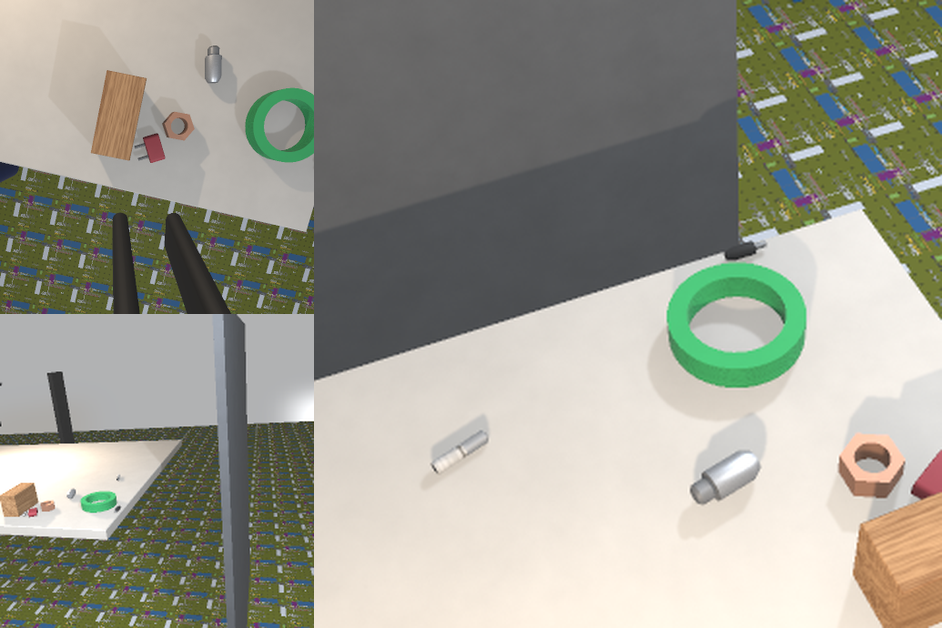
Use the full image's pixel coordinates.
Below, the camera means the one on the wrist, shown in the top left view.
How far is the block at pixel x=118, y=115 from me, looking through this camera? Measure in inches. Answer in a sentence.
Its depth is about 12.9 inches.
please estimate depth for the nut at pixel x=186, y=123
Measure in inches. Answer in a sentence.
The camera is 15.7 inches from the nut at pixel x=186, y=123.
Tell me how far into the scene the plug at pixel x=213, y=65 sits, measured from the camera. Measure in inches. Answer in a sentence.
That's 15.2 inches.
Work out whether the charger at pixel x=152, y=148 or the surface at x=130, y=209 is the more distant one. Answer in a sentence.
My answer is the surface at x=130, y=209.
What's the 3D distance the charger at pixel x=152, y=148 to the nut at pixel x=186, y=123? Measure in inches. Tell me briefly.
Just about 2.4 inches.
Which is the more distant of the surface at x=217, y=87 and the surface at x=201, y=253? Tell me briefly.
the surface at x=201, y=253
